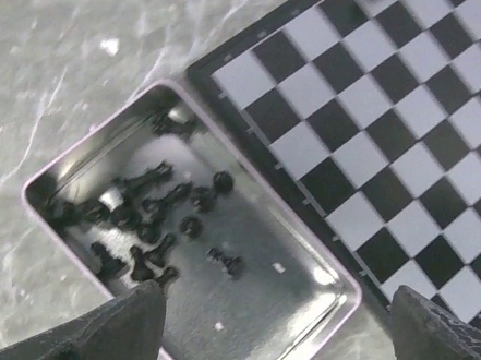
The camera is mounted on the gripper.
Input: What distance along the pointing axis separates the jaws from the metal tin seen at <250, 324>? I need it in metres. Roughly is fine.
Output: ~0.08 m
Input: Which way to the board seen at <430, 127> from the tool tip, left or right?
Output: right
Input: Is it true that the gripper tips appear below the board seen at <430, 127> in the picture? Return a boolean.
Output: true
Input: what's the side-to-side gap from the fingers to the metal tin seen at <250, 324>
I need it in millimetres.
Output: 27 mm to the left
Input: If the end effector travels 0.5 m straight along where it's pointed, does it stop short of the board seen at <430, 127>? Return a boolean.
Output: false
